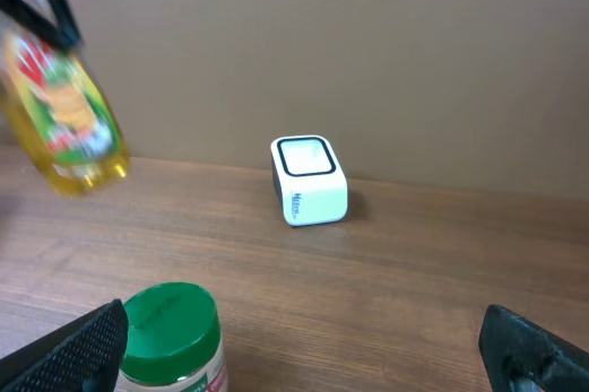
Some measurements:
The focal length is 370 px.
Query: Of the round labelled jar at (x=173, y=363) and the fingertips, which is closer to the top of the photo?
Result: the fingertips
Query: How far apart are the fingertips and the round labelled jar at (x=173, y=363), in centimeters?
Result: 12.6
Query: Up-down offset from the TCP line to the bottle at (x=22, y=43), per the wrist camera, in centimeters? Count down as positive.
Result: -6.0
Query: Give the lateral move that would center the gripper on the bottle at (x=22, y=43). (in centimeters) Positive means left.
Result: +16.6
